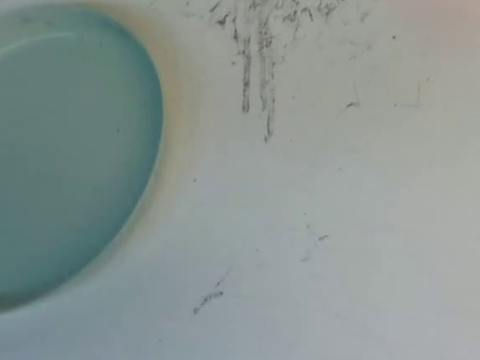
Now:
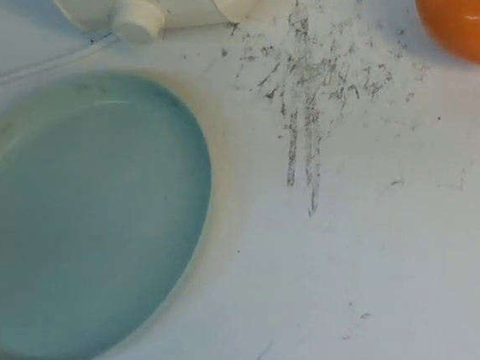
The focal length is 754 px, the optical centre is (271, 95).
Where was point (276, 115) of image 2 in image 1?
[228, 41]
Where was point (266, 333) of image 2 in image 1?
[224, 260]
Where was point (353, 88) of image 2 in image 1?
[307, 11]
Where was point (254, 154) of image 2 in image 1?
[207, 82]
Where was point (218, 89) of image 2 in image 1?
[168, 17]
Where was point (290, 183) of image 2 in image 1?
[245, 110]
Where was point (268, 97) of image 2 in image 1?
[220, 23]
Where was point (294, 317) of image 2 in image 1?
[252, 243]
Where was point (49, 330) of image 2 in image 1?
[5, 269]
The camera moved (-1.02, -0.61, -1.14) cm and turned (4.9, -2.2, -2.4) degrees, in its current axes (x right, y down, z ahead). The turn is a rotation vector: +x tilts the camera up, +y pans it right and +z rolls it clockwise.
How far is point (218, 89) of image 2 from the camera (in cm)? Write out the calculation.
In image 1: (168, 17)
Lens distortion: small
Without the rotation = (168, 17) rotated by (-4.9, 2.2, 2.4) degrees = (200, 78)
Shift in x = 200 - 218 = -18 px
Pixels from centre = 200 - 271 = -71 px
Depth = (focal length * move right - pixels from centre * move ahead) / shift = (754 * (-1.02) - (-71) * (-1.14)) / (-18) = (-769.08 - 80.94) / (-18) = -850.02 / (-18) = 47.2 cm
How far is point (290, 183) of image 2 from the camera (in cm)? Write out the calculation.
In image 1: (245, 110)
Lens distortion: small
Without the rotation = (245, 110) rotated by (-4.9, 2.2, 2.4) degrees = (272, 174)
Shift in x = 272 - 290 = -18 px
Pixels from centre = 272 - 271 = 1 px
Depth = (focal length * move right - pixels from centre * move ahead) / shift = (754 * (-1.02) - 1 * (-1.14)) / (-18) = (-769.08 - (-1.14)) / (-18) = -767.94 / (-18) = 42.7 cm
